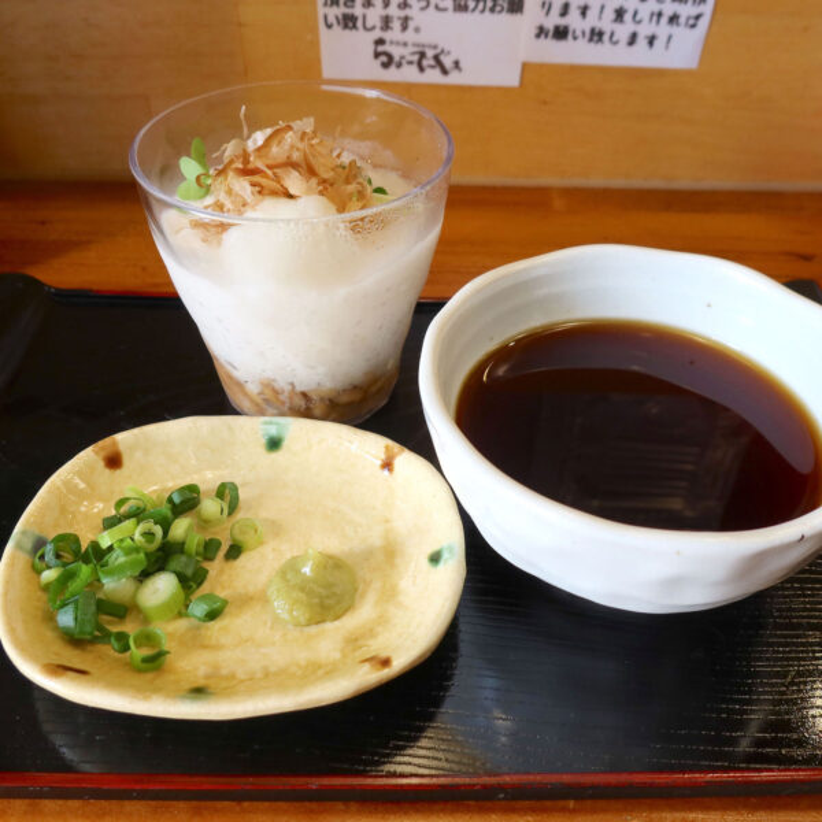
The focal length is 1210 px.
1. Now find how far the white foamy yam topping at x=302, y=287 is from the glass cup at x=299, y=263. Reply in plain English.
Straight-line distance, the glass cup at x=299, y=263 to the white foamy yam topping at x=302, y=287: 0.6 cm.
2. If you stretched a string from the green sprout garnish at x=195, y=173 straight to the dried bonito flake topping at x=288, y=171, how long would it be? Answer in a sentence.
Measured point to point, the green sprout garnish at x=195, y=173 and the dried bonito flake topping at x=288, y=171 are 4.2 cm apart.
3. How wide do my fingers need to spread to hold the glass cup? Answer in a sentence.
The glass cup has a width of 9.1 cm.
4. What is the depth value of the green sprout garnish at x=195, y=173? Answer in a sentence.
Looking through the camera, the green sprout garnish at x=195, y=173 is about 34.4 cm away.
